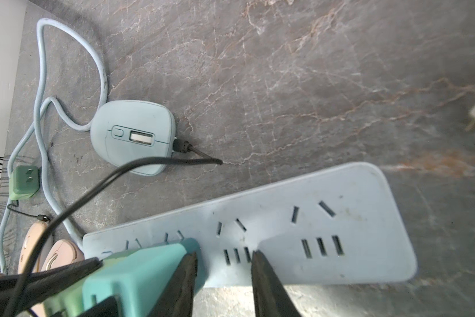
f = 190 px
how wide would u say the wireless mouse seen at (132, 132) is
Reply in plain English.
Just about 48 millimetres.
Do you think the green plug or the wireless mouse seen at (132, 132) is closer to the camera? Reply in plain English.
The wireless mouse.
